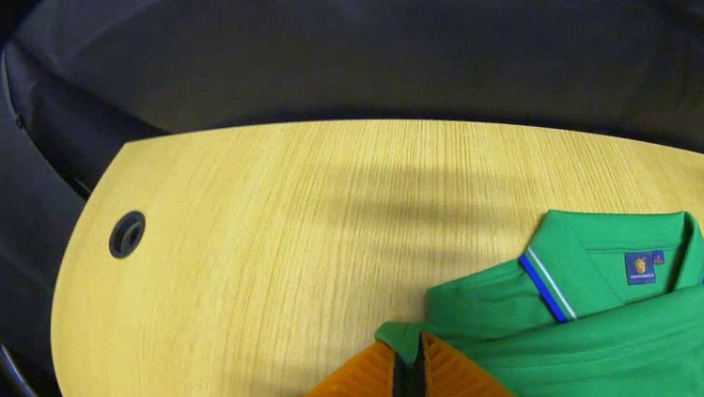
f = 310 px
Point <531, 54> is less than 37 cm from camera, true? yes
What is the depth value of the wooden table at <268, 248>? 18.5 cm
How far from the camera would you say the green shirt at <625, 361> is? 8.9 cm
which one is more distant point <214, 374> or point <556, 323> point <214, 374>
